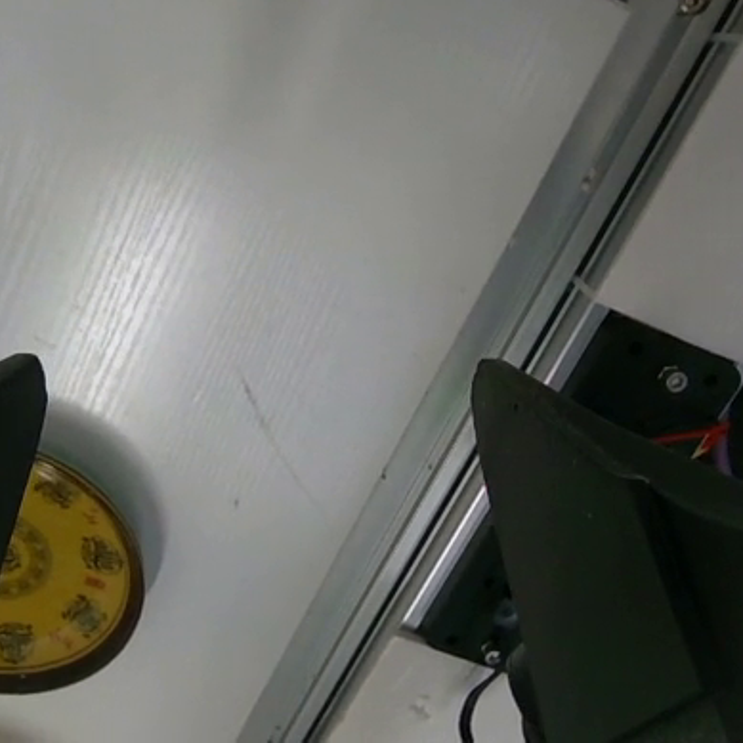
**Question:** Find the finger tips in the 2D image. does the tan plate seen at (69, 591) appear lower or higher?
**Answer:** In the 2D image, the tan plate seen at (69, 591) appears lower than the finger tips.

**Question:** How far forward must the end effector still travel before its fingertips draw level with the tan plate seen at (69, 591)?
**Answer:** 4.1 cm from the fingertips.

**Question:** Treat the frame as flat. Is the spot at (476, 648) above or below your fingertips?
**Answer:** The spot at (476, 648) appears below the fingertips in the frame.

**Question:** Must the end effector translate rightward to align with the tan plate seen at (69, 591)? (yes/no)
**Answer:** no

